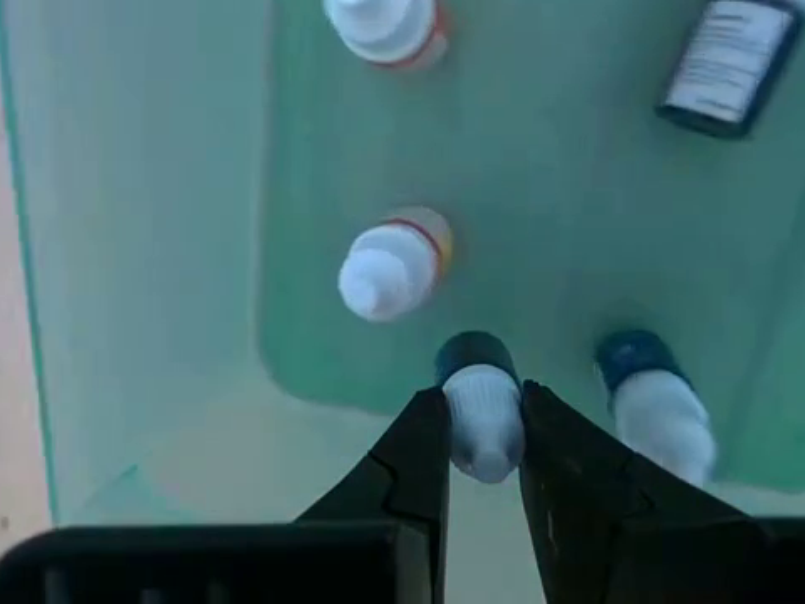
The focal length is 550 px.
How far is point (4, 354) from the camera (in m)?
0.177
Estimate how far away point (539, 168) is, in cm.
13.4
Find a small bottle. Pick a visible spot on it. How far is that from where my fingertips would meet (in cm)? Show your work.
Where the fingertips would meet: at (475, 403), depth ≈ 11.0 cm
Small bottle: at (393, 269), depth ≈ 10.7 cm
Ahead = object depth − fingertip depth = 10.7 − 11.0 = -0.3 cm
Right of the fingertips ≈ -1.6 cm
Down from the fingertips ≈ -2.7 cm
Distance = √(ahead² + right² + down²) = √((-0.3)² + (-1.6)² + (-2.7)²) = 3.2 cm
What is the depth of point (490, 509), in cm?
17.1
